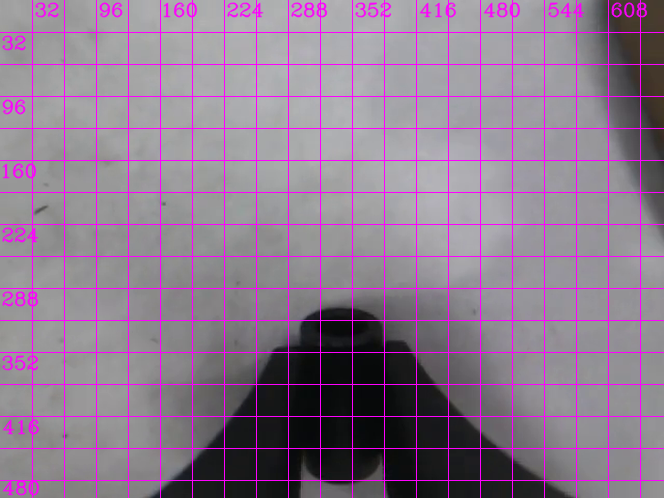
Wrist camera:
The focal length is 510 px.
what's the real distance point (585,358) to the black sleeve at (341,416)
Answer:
7.3 cm
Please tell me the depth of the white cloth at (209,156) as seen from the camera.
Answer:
11.7 cm
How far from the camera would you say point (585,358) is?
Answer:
13.6 cm
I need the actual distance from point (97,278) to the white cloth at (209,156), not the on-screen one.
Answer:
4.1 cm
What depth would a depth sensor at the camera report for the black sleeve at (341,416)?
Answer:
10.2 cm
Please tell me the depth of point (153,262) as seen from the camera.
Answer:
12.2 cm
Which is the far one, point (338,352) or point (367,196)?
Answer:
point (367,196)
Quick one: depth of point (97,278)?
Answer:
12.3 cm
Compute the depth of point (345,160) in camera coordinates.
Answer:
11.9 cm
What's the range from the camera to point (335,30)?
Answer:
11.1 cm
